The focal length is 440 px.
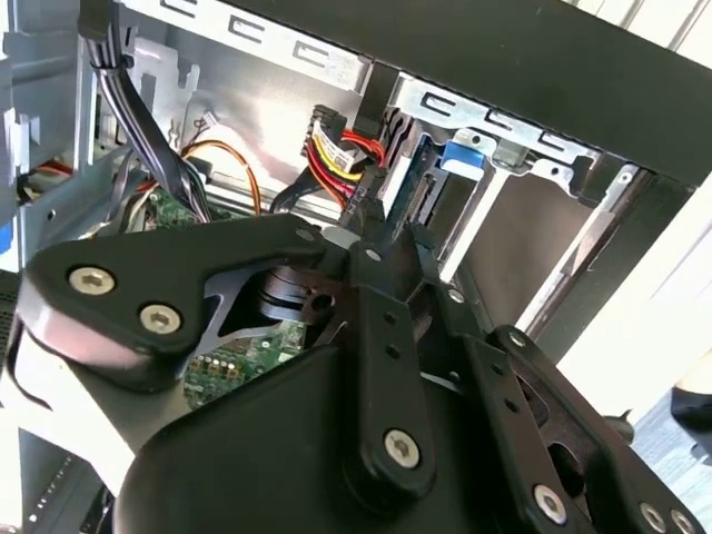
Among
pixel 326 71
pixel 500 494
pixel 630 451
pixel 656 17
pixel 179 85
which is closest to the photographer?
pixel 500 494

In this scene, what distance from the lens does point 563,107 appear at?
150mm

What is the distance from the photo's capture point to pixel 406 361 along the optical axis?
0.082 metres

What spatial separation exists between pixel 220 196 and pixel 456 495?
316 millimetres

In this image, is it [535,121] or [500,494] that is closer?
[500,494]

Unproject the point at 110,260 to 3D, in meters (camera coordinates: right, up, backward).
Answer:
(-0.042, 0.001, -0.075)

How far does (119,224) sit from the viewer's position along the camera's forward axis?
1.148ft

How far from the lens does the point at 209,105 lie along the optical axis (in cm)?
31.7

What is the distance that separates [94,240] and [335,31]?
101 millimetres

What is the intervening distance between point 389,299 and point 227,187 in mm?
277

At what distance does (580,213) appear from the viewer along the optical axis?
212 millimetres

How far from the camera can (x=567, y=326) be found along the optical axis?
19.7 cm

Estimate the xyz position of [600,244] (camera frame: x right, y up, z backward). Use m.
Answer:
(0.100, 0.008, -0.179)

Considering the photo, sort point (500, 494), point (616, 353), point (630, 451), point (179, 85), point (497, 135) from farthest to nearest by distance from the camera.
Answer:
point (616, 353) > point (179, 85) > point (497, 135) > point (630, 451) > point (500, 494)

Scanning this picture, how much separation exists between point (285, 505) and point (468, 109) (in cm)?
14.0

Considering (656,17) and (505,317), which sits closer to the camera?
(505,317)

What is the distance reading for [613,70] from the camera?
14.3cm

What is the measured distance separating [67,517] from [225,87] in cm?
34.9

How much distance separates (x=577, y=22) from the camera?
137mm

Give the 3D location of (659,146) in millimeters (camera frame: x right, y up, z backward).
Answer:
(109, 42, -156)

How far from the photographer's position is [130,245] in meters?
0.081

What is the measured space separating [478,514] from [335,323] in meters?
0.049

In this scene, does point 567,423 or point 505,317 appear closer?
point 567,423
